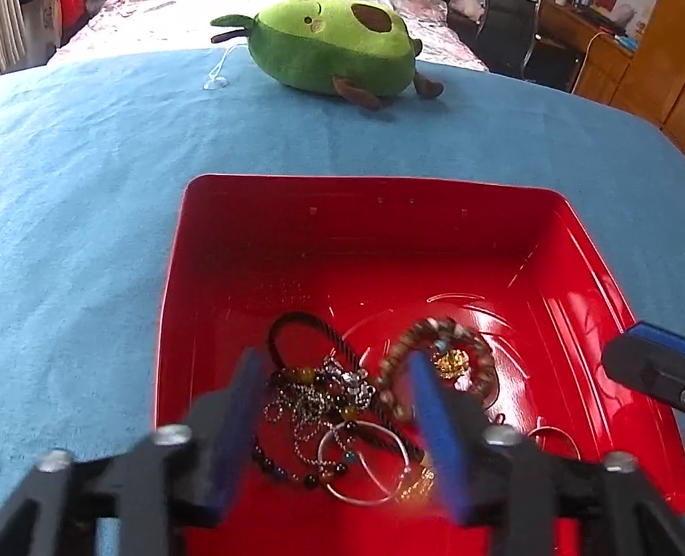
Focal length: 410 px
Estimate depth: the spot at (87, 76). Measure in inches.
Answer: roughly 16.2 inches
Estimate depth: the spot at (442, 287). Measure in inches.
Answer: roughly 11.1 inches
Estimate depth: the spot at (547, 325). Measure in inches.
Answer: roughly 10.8 inches
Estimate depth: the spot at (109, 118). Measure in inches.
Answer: roughly 13.9 inches
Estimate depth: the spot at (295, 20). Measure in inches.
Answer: roughly 13.8 inches
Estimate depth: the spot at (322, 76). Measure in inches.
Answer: roughly 15.1 inches
